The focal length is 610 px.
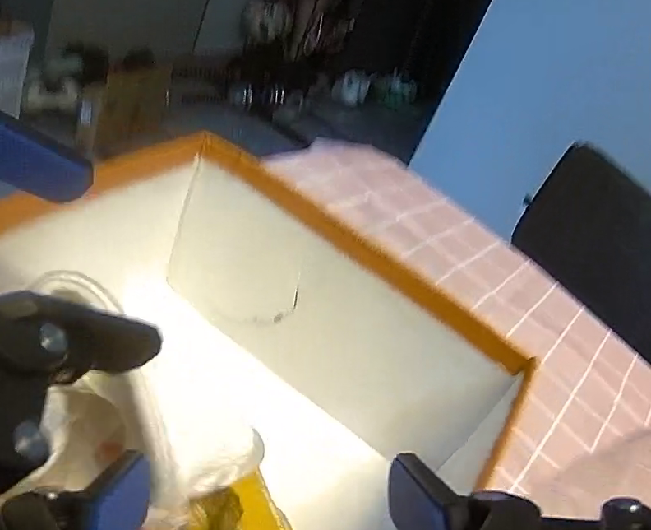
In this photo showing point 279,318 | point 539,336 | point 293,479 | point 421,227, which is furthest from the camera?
point 421,227

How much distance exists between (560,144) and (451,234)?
138.4 centimetres

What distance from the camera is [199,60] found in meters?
2.581

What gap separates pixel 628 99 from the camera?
1.630 m

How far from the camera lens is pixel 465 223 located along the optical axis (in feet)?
2.110

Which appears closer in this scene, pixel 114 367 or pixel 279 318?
pixel 114 367

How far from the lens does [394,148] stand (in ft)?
9.152

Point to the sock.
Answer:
(198, 430)

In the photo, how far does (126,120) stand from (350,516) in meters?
1.837

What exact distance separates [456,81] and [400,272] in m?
1.820

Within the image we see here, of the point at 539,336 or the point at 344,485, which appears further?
the point at 539,336

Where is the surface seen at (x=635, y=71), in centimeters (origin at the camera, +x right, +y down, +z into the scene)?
(91.6, -58.0, 159.1)

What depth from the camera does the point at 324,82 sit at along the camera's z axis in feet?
9.660

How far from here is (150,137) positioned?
206.0 centimetres

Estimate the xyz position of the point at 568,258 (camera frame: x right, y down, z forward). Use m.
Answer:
(0.269, -0.010, 0.648)

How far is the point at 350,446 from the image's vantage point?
33.9 centimetres

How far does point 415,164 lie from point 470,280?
65.10 inches

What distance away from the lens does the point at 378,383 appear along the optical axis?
323 mm
